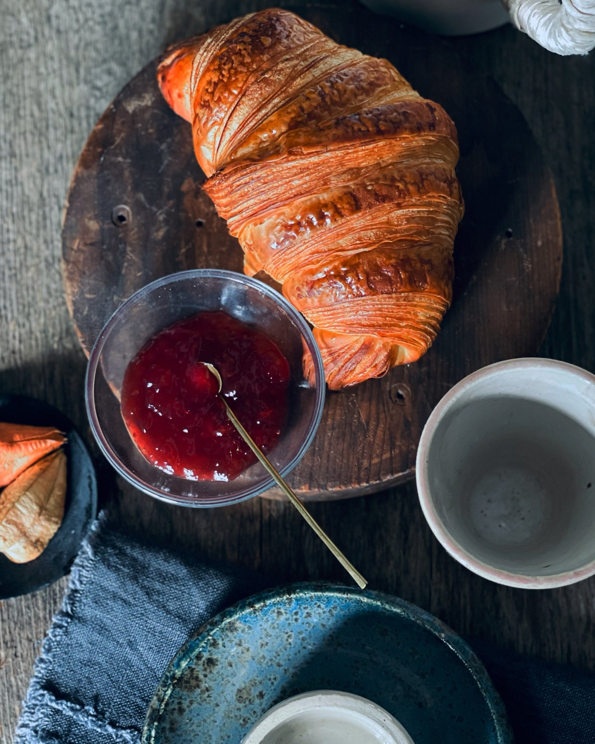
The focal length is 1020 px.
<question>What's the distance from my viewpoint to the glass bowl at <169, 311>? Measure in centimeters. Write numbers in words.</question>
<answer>Forty-one centimetres</answer>
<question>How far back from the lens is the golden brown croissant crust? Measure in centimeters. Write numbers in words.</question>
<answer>Thirty-seven centimetres</answer>
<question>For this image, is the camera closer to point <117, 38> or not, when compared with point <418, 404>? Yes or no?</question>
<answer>No</answer>
